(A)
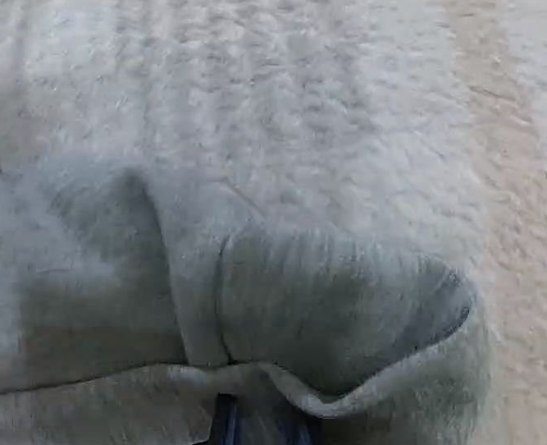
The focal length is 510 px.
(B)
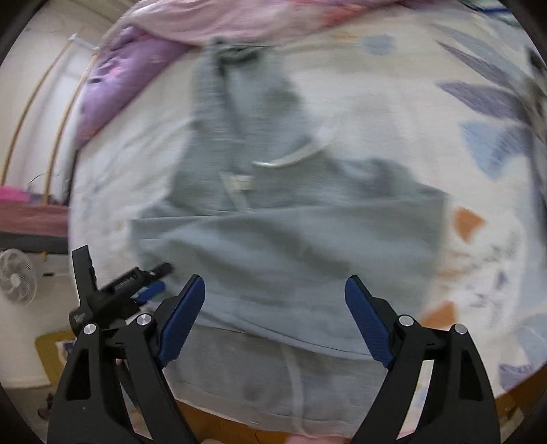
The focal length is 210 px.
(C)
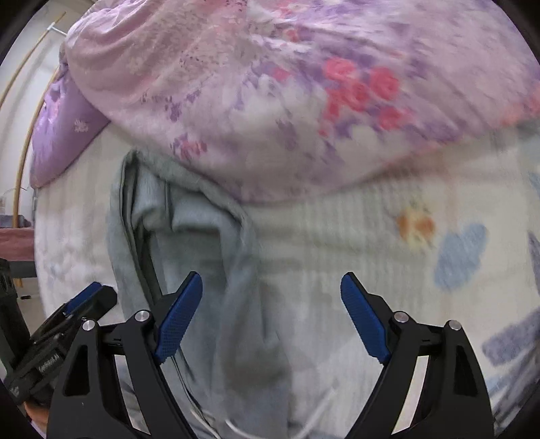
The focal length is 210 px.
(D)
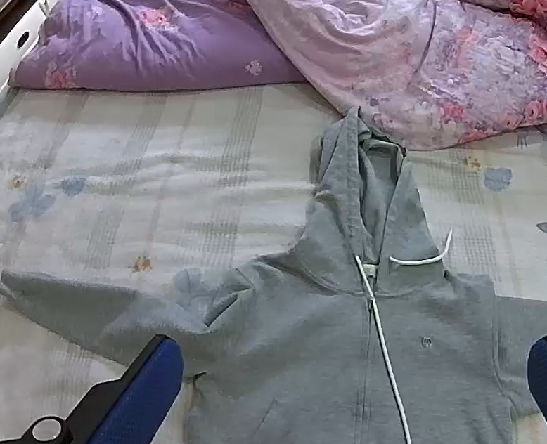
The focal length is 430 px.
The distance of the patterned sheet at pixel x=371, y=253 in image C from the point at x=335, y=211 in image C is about 44 mm.
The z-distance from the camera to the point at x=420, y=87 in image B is 205 mm.
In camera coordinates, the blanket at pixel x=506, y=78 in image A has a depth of 101 mm.
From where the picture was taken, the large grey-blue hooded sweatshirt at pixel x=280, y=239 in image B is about 261 mm away.
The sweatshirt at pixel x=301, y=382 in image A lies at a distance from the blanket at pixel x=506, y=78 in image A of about 80 mm.
